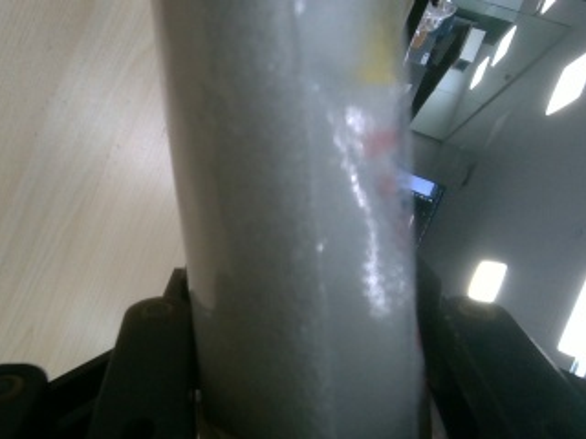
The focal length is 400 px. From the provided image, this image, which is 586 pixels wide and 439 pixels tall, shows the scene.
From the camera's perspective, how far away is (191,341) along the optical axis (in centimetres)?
6.8

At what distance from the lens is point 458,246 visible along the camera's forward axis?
359.6 centimetres

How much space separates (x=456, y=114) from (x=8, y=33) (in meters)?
3.996

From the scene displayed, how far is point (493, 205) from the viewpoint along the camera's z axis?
337.8 centimetres

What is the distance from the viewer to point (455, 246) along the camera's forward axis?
364.0 cm

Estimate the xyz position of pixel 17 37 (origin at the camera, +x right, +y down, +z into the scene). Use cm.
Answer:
(-12.6, -8.4, 17.0)

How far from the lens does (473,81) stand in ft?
12.004

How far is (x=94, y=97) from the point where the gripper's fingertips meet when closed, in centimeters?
19.3

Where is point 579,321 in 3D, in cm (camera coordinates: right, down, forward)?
(160.1, 57.1, 238.2)

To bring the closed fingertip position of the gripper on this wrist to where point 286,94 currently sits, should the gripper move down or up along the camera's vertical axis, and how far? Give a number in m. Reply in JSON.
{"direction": "up", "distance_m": 0.025}

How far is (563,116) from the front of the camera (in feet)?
9.908

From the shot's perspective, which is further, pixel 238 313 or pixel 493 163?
pixel 493 163

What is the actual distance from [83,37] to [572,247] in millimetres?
3036

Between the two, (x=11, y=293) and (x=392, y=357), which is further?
(x=11, y=293)

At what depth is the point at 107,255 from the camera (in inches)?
12.94

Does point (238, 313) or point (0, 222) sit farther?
point (0, 222)

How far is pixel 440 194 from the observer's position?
3.813m

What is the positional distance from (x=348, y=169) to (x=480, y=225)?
3.705 m

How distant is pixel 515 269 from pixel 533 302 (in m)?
0.291

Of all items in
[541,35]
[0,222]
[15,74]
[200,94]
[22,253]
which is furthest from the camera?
[541,35]

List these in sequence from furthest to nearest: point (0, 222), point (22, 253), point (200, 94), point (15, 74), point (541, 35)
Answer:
point (541, 35) > point (22, 253) > point (0, 222) > point (15, 74) > point (200, 94)

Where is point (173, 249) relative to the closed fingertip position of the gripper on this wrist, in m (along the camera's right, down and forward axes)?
(-0.141, 0.029, 0.350)

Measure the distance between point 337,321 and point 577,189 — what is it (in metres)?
3.211

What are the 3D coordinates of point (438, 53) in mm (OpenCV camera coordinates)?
(1141, -1310, 3249)

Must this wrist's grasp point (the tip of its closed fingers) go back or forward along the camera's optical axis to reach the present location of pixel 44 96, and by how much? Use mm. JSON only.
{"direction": "forward", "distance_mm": 85}

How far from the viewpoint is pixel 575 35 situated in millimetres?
3147

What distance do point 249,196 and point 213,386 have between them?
0.034 m
